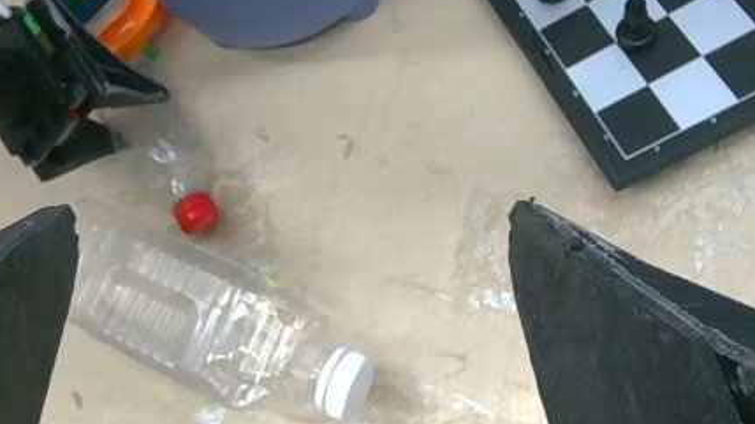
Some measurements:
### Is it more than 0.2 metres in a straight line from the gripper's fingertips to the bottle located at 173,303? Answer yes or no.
Yes

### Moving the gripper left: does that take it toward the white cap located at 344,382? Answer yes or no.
No

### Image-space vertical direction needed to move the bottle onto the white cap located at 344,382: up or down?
Down

